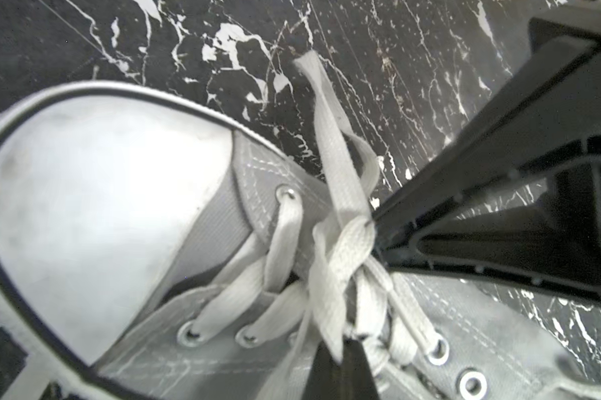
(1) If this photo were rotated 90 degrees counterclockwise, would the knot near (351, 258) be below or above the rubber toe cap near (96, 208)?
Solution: Above.
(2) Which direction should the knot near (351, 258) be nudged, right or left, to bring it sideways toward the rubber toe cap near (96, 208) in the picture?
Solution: Left.
